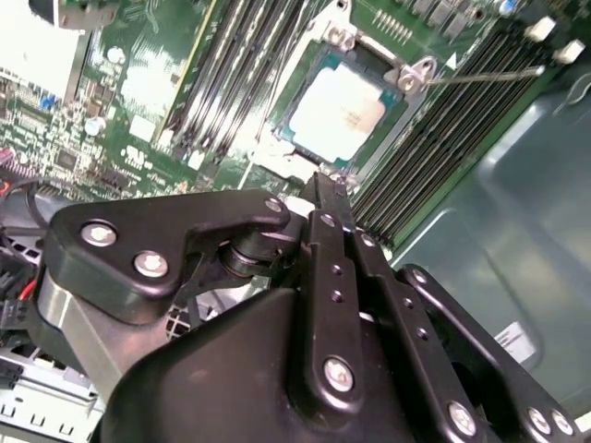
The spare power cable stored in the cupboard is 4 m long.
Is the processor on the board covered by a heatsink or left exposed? The processor is left exposed.
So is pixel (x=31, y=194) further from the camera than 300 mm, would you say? No
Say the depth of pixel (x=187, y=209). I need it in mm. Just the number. 91
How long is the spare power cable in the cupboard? 4 m
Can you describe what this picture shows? A black robotic gripper with several jointed fingers reaches over a green computer motherboard with a processor and rows of memory slots.
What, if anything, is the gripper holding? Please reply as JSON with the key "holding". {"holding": null}
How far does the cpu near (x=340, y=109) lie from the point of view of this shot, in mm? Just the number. 201
